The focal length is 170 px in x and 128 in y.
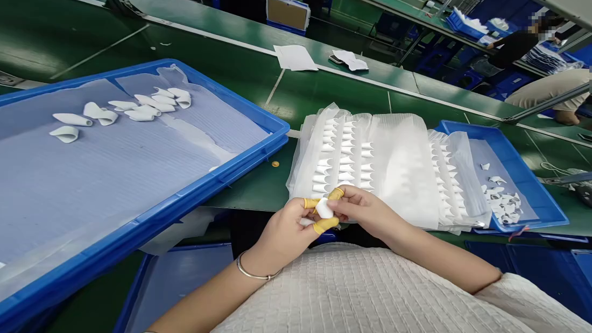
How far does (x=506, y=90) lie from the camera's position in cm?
206.6

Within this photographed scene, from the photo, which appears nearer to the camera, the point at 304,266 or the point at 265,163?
the point at 304,266

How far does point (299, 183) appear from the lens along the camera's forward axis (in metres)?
0.358

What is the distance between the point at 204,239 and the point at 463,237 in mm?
1886

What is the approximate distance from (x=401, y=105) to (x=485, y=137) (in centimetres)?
46.2

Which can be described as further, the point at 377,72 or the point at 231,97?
the point at 377,72

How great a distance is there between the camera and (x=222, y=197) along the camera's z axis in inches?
18.29

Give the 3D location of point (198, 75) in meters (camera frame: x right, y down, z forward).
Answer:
(-0.227, -0.290, 0.460)

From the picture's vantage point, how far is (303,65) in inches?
30.00

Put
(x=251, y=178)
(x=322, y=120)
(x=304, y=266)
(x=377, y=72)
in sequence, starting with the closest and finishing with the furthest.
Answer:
(x=304, y=266) < (x=322, y=120) < (x=251, y=178) < (x=377, y=72)

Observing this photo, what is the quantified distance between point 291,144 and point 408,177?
13.80 inches

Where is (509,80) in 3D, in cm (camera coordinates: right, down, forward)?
(339.8, -183.1, 203.6)

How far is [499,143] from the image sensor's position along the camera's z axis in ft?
2.039

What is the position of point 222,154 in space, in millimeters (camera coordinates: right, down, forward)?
(-163, -35, 430)

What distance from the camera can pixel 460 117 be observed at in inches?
30.72

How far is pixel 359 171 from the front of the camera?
1.246 feet

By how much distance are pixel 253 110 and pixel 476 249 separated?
6.888 feet

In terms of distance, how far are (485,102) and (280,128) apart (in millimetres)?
1682

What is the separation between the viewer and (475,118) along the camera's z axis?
81.3cm

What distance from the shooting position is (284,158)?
0.511 metres

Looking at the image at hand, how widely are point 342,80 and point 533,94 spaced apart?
178.3 centimetres

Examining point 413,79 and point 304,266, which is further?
point 413,79

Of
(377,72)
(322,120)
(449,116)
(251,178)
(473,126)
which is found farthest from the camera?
(377,72)
